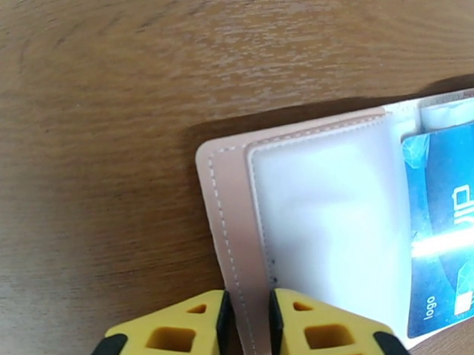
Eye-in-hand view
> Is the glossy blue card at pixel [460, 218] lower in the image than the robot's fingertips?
No.
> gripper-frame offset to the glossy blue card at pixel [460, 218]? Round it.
7 cm to the right, 2 cm up and 1 cm forward in the gripper frame.
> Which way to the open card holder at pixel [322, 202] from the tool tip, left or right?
Right.
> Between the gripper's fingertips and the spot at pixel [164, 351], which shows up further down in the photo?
The spot at pixel [164, 351] is further down in the photo.
